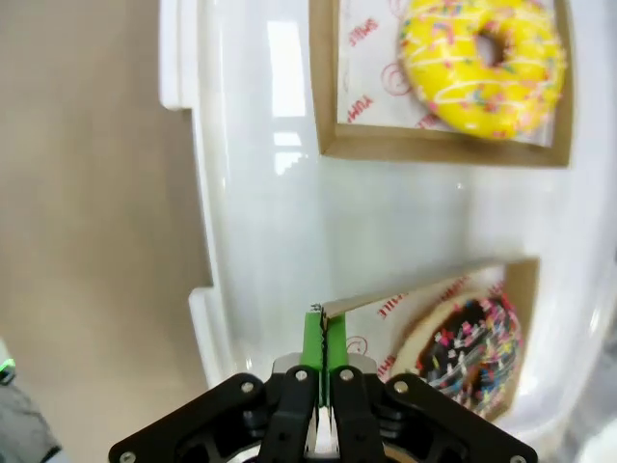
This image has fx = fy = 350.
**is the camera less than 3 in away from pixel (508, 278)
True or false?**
false

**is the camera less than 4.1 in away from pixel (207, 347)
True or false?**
false

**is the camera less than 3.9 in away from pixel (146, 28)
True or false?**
false

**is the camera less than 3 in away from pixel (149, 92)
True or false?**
false

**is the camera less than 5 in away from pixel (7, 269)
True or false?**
false

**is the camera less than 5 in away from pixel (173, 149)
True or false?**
false

